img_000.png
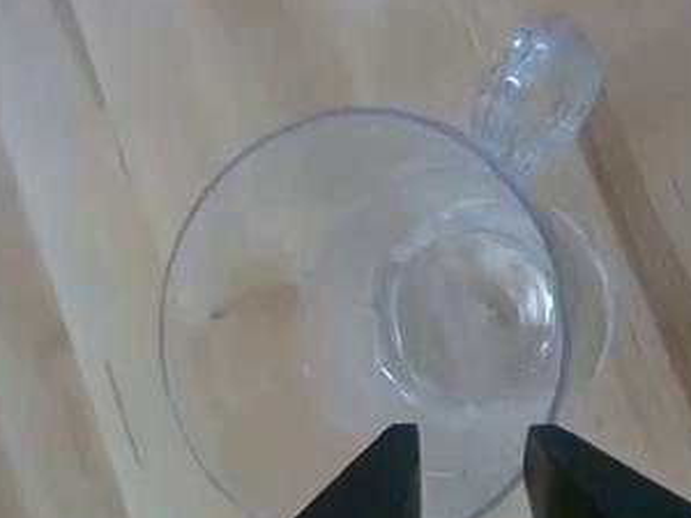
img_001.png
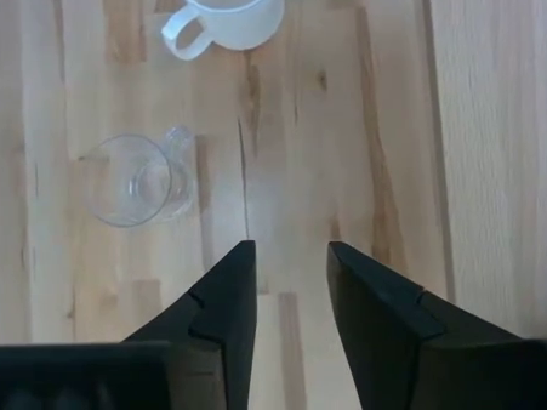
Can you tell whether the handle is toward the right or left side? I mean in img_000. Right.
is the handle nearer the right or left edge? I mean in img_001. Left.
